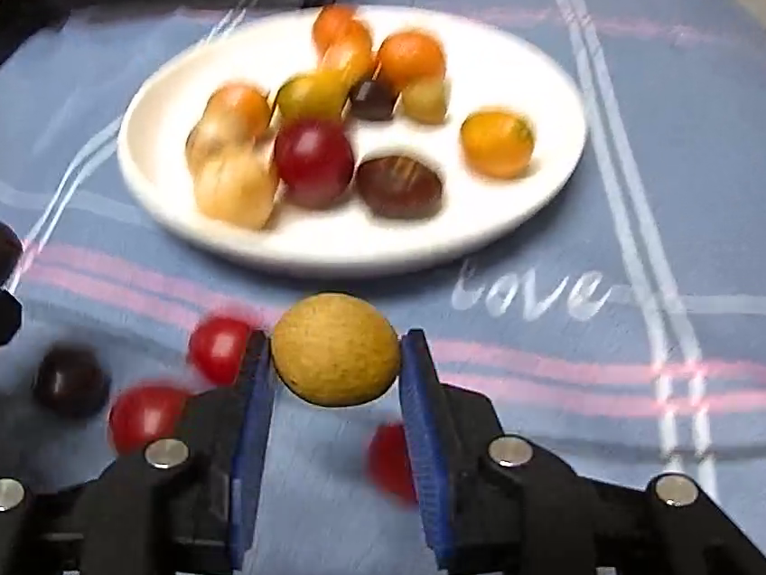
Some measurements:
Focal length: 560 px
- Between the claim that the yellow fruit at pixel column 334, row 349 is further left than the small red tomato at pixel column 219, row 341 and the claim that the small red tomato at pixel column 219, row 341 is further left than the yellow fruit at pixel column 334, row 349, which is correct, the first claim or the second claim?
= the second claim
- Cutting a strip off one side of this photo to lose the yellow fruit at pixel column 334, row 349 but keep the small red tomato at pixel column 219, row 341, which side should I cut, right or left?
= right
- Trimming the picture strip by strip from its top, does the cherry tomato at pixel column 389, row 467 survive longer than the yellow fruit at pixel column 334, row 349?
= yes
- Suppose someone insists the small red tomato at pixel column 219, row 341 is not closer to the camera than the yellow fruit at pixel column 334, row 349. Are they wrong or right?
= right
- Would the yellow fruit at pixel column 334, row 349 lead if the yellow fruit at pixel column 334, row 349 and the small red tomato at pixel column 219, row 341 got reeled in toward the camera together?
= yes
- If the photo were a map with north at the top, would the yellow fruit at pixel column 334, row 349 be north of the cherry tomato at pixel column 389, row 467?
= yes
